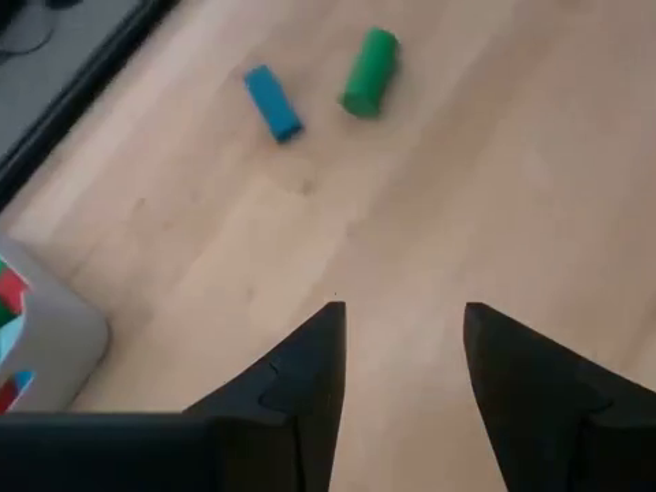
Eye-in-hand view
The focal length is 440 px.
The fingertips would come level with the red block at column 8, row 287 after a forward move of twenty-two centimetres.
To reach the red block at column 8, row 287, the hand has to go left.
